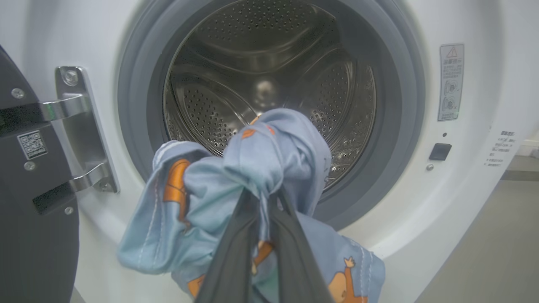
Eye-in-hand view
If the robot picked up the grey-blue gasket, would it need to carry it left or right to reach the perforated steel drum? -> left
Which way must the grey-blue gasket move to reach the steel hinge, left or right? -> left
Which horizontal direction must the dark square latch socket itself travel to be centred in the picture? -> left
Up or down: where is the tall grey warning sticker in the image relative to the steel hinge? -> up
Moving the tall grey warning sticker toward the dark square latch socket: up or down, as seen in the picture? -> down
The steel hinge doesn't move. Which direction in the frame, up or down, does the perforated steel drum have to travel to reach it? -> down
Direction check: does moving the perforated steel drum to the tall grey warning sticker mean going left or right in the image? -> right
